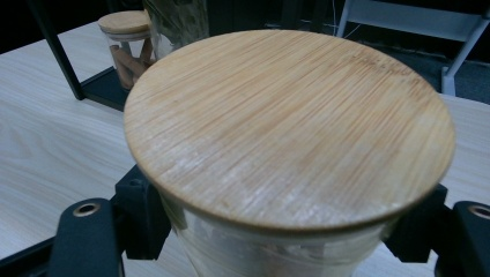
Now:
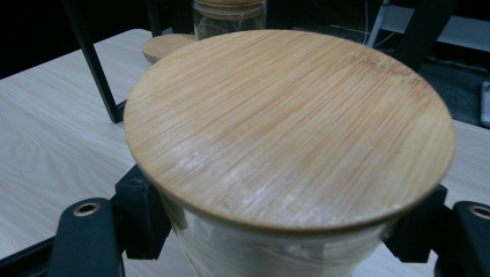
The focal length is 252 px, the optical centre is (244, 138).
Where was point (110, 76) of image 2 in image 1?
[75, 62]
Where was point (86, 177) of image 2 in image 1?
[50, 145]
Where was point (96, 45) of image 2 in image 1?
[60, 35]
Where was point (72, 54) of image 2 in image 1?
[36, 44]
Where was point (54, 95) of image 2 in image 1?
[18, 79]
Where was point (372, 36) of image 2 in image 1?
[340, 29]
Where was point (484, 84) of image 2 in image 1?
[444, 69]
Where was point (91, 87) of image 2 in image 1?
[56, 71]
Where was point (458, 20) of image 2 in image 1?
[415, 10]
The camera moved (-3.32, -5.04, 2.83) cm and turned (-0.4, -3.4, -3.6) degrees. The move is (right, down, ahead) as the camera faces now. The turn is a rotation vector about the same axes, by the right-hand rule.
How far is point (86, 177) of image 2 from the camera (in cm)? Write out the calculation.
Match in image 1: (50, 145)
Lens distortion: small
With the camera's turn undone = (50, 145) rotated by (0.4, 3.4, 3.6) degrees = (73, 132)
Parallax in y = 132 − 177 = -45 px
Pixels from centre = 132 − 138 = -6 px
Depth = (focal length × move down − pixels from centre × move ahead) / parallax = (252 × (-5.04) − (-6) × 2.83) / (-45) = (-1270.08 − (-16.98)) / (-45) = -1253.1 / (-45) = 27.8 cm
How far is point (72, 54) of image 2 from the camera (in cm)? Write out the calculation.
Match in image 1: (36, 44)
Lens distortion: small
With the camera's turn undone = (36, 44) rotated by (0.4, 3.4, 3.6) degrees = (65, 34)
Parallax in y = 34 − 54 = -20 px
Pixels from centre = 34 − 138 = -104 px
Depth = (focal length × move down − pixels from centre × move ahead) / parallax = (252 × (-5.04) − (-104) × 2.83) / (-20) = (-1270.08 − (-294.32)) / (-20) = -975.76 / (-20) = 48.8 cm
